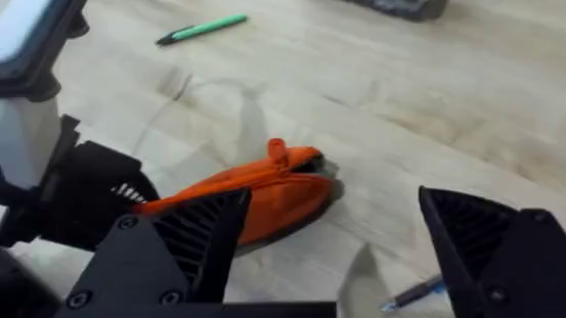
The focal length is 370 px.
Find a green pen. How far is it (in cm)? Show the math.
Location: (201, 29)
Edges: (155, 42), (246, 15)
Apparent size = √((246 - 155)² + (42 - 15)²) = 95 px
True size ≈ 14.3 cm
Depth = focal length · true size / apparent size = 370 · 14.3 / 95 = 55.7 cm
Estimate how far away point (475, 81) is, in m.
0.428
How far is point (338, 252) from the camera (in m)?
0.401
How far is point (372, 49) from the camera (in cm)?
47.4
